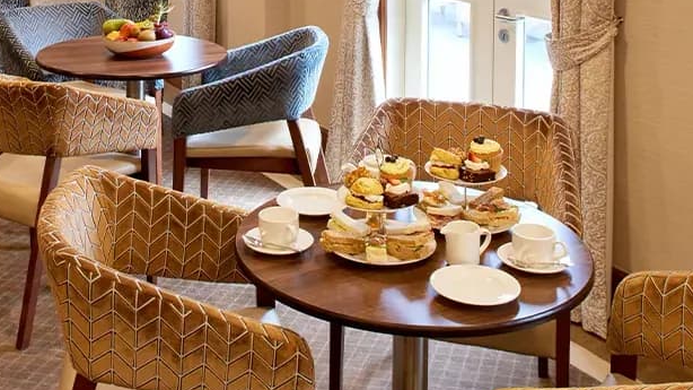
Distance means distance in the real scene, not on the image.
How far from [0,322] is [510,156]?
78.3 inches

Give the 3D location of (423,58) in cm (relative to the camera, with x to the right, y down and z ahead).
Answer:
(37, -65, 586)

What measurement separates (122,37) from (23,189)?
111 centimetres

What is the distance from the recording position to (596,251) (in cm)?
436

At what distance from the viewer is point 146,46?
5.08 meters

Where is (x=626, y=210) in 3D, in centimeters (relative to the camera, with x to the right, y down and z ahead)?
(99, 6, 441)

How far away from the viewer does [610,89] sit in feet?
13.9

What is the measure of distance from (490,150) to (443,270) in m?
0.45

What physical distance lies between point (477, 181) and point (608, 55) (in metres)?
1.53

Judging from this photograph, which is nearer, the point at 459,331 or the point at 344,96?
the point at 459,331

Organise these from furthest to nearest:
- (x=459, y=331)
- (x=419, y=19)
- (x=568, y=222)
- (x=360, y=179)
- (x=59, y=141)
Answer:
(x=419, y=19) → (x=59, y=141) → (x=568, y=222) → (x=360, y=179) → (x=459, y=331)

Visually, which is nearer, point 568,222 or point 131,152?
point 568,222

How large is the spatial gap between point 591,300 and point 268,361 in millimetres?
2247

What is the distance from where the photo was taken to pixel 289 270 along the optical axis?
2.64 metres

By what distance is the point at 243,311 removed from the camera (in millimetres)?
2967

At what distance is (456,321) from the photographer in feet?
7.75

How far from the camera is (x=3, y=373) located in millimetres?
4015

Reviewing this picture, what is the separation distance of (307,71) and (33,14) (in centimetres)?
186

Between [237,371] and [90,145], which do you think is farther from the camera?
[90,145]

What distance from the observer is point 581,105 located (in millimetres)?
4310

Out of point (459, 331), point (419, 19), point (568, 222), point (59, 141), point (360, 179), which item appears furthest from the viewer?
point (419, 19)

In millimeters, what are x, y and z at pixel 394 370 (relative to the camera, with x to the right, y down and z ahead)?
(105, 388, 2723)

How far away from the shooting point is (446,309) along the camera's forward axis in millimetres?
2437
